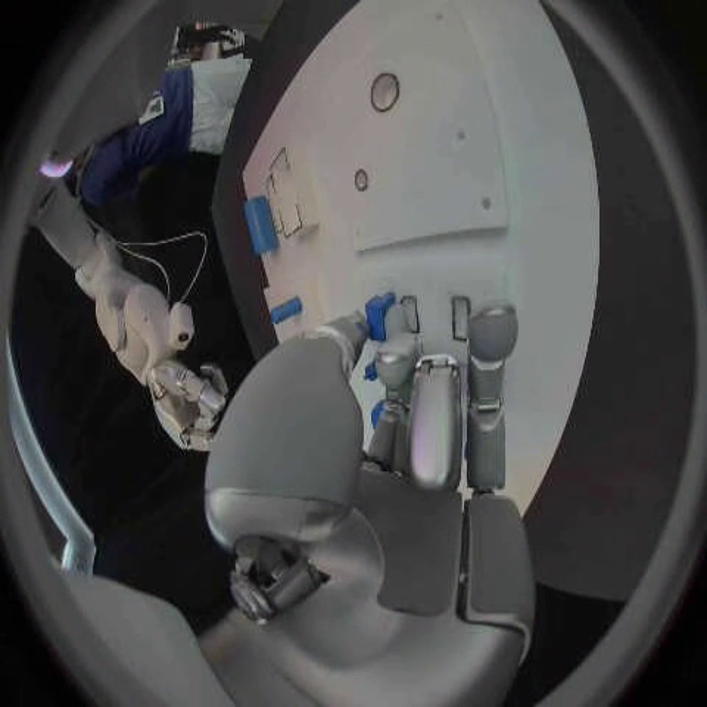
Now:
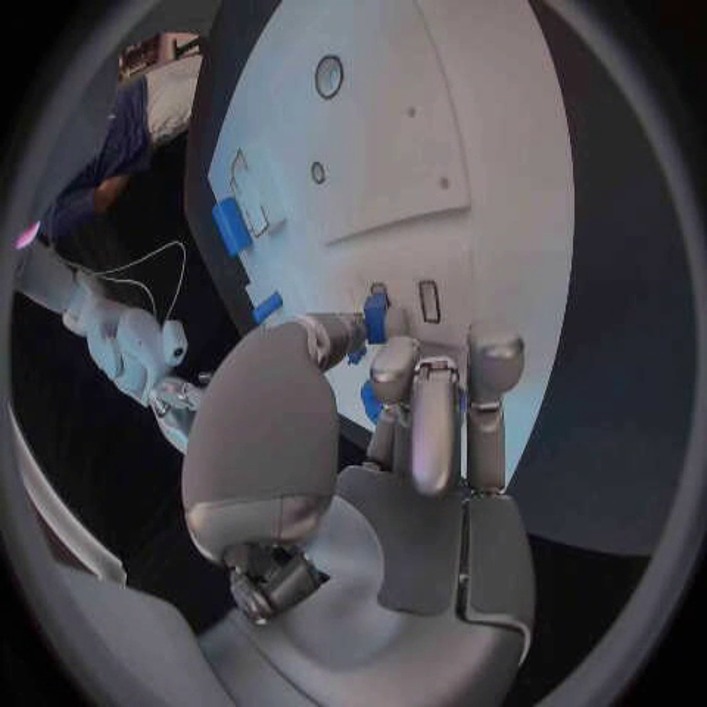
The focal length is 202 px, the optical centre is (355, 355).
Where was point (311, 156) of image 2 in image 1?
[356, 164]
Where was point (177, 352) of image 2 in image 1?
[182, 337]
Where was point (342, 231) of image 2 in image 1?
[379, 240]
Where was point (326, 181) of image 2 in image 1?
[368, 189]
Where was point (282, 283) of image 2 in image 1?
[304, 288]
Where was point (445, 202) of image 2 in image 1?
[485, 221]
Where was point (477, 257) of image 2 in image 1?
[510, 278]
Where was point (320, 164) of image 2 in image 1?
[365, 172]
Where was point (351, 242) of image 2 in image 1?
[386, 252]
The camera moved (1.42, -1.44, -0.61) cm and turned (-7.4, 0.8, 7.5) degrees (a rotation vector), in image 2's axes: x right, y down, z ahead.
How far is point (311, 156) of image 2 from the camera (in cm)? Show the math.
Match in image 1: (356, 164)
Lens distortion: too large to triangulate
Depth ≈ 10.9 cm
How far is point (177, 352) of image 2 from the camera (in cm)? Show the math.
Match in image 1: (182, 337)
Lens distortion: too large to triangulate
Depth ≈ 23.7 cm
